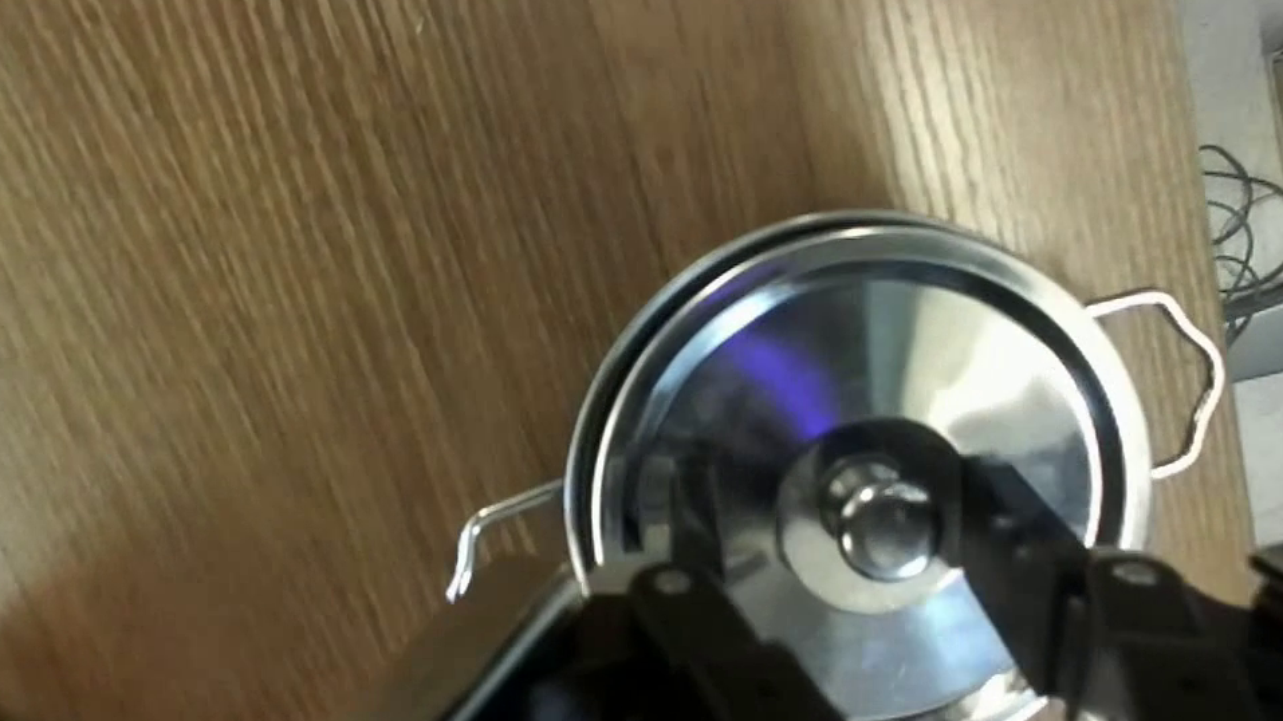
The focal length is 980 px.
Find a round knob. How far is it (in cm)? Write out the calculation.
Location: (884, 520)
Endpoints: (855, 463), (912, 577)
Span in pixels = √((912 - 855)² + (577 - 463)²) = 127 px
Actual span ≈ 2.1 cm
Distance = focal length · actual span / span in pixels = 980 · 2.1 / 127 = 16.2 cm
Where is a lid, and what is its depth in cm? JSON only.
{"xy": [854, 339], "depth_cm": 16.9}
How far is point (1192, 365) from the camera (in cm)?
21.0
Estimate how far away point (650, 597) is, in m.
0.127
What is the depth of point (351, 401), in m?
0.192
